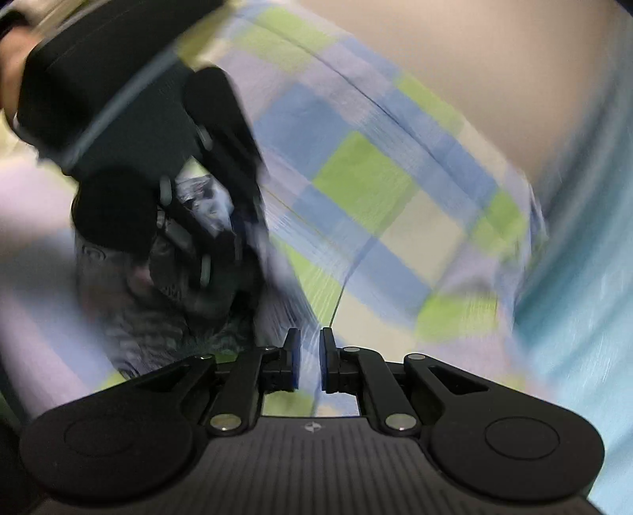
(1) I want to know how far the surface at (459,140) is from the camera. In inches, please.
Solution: Looks like 20.8 in.
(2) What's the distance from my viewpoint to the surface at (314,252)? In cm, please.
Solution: The depth is 52.3 cm.
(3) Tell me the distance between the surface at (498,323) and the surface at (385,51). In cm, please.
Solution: Estimated: 58.9 cm.
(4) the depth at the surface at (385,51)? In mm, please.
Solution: Somewhere near 500 mm.
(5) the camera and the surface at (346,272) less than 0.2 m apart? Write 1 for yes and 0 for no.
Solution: 0
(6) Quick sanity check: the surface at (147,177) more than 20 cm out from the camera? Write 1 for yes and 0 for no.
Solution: 0
